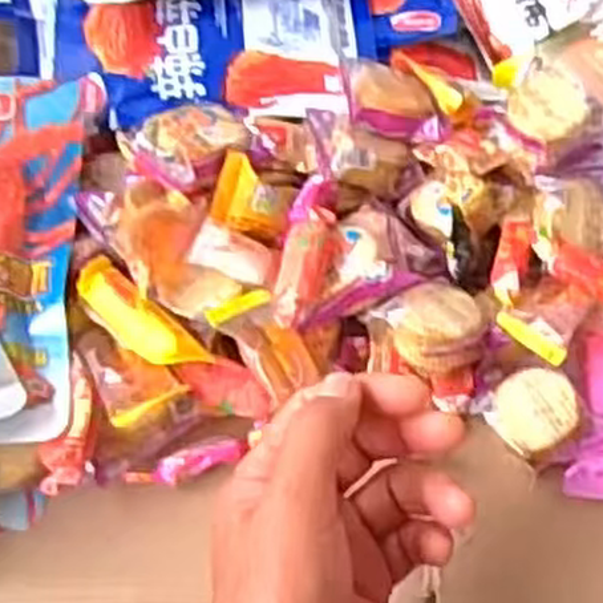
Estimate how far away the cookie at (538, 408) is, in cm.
44.7
